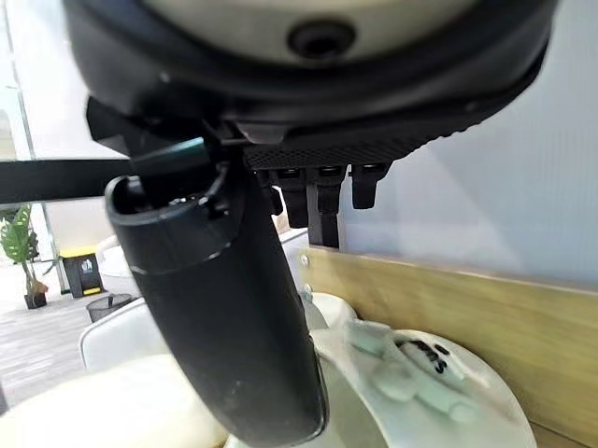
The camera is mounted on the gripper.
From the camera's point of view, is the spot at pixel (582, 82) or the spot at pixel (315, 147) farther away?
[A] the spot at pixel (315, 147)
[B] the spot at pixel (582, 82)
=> B
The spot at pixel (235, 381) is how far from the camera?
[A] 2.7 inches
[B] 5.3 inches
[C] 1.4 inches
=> A
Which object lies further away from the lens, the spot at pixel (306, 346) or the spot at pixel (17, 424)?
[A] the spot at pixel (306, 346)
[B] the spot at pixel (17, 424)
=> B
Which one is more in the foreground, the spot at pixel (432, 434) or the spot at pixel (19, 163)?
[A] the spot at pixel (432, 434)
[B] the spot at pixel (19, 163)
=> A
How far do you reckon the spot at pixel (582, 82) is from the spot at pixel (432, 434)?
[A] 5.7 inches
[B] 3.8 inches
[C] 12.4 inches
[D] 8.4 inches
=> A
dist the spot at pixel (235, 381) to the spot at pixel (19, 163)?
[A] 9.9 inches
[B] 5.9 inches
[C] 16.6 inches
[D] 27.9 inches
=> B
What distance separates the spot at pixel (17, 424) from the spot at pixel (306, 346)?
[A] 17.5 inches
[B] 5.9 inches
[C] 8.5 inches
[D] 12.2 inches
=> B
